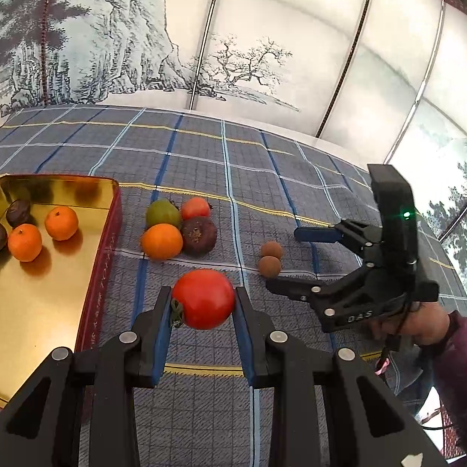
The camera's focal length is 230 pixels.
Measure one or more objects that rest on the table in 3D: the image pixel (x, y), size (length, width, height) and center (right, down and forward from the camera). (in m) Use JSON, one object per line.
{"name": "small brown ball", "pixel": [199, 233], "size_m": [0.034, 0.034, 0.030], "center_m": [-0.037, 0.006, 0.242]}

